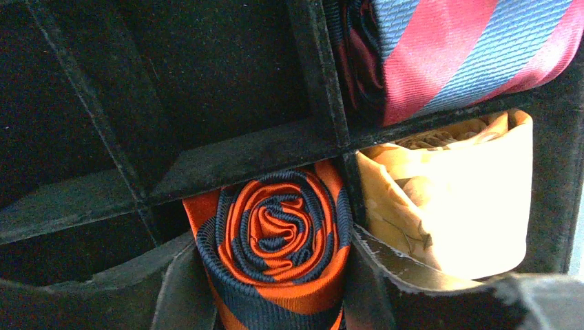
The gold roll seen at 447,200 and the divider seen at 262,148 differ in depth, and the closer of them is the gold roll.
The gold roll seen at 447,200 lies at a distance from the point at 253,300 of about 72 millimeters.
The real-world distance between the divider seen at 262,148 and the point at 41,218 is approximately 91 millimeters.
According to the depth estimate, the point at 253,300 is 89 millimeters from the camera.
